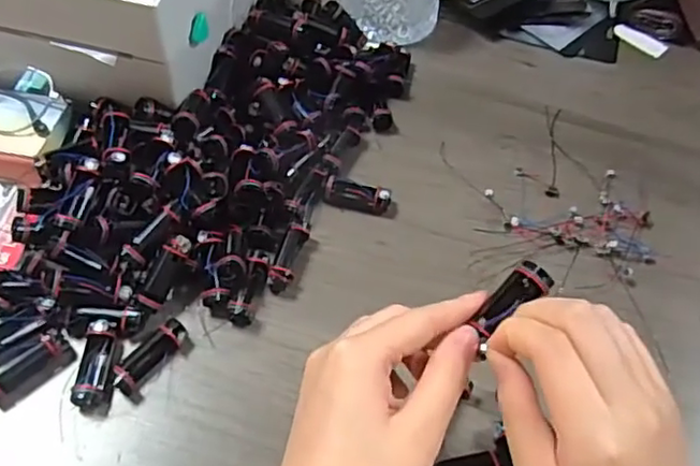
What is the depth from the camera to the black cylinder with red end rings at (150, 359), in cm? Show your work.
Edges: (180, 321), (118, 390)
Physical size parallel to the image plane ≈ 5.5 cm
Size in the image = sqrt((180 - 118)^2 + (390 - 321)^2) = 93 px
Focal length ≈ 650 px
Depth = focal length * physical size / size in the image = 650 * 5.5 / 93 = 38.4 cm
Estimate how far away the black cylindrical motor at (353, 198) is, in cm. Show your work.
Edges: (326, 188), (391, 204)
Physical size parallel to the image plane ≈ 4.8 cm
Size in the image = sqrt((391 - 326)^2 + (204 - 188)^2) = 67 px
Depth = focal length * physical size / size in the image = 650 * 4.8 / 67 = 46.6 cm
